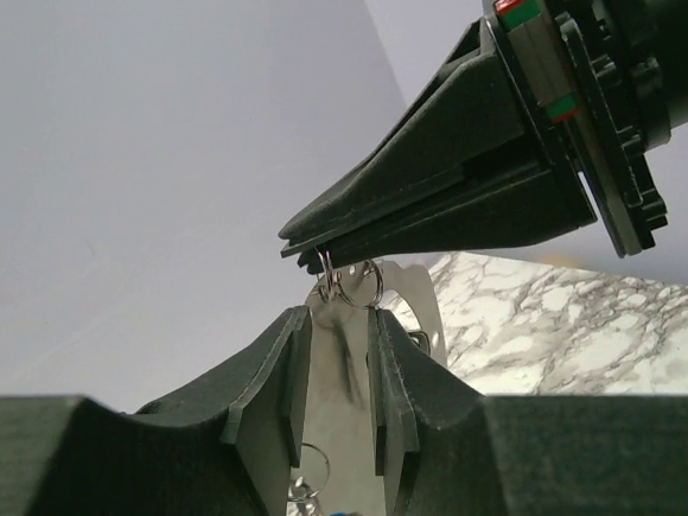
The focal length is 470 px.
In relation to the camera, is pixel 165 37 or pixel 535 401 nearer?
pixel 535 401

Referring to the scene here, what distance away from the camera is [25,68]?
536 millimetres

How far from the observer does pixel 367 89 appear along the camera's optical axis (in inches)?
30.12

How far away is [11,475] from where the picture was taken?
0.102 feet

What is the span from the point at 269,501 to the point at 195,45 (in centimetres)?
65.7

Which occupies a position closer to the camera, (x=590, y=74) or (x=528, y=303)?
(x=590, y=74)

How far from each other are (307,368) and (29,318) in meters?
0.563

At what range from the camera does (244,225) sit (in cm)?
68.9

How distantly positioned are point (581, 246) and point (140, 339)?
63.7 cm

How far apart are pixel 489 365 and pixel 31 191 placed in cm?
58.9

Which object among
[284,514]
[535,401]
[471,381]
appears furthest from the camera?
[471,381]

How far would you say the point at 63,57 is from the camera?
0.553 m

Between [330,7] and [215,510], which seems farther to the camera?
[330,7]

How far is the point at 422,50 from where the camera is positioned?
71.1cm

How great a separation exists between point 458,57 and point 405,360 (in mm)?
125

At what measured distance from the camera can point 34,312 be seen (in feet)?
1.863

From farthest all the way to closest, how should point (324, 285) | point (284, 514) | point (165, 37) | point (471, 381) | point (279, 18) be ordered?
point (279, 18) > point (165, 37) > point (471, 381) > point (324, 285) > point (284, 514)

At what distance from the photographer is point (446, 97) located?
113 mm

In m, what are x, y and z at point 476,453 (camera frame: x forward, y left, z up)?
(0.035, -0.010, -0.015)

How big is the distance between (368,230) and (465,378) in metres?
0.482

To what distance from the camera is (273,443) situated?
9.0 cm

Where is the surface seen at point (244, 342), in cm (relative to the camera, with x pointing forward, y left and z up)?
(71.2, 15.0, -12.8)

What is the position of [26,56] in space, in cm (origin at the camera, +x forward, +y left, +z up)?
(53.6, 36.0, 22.9)
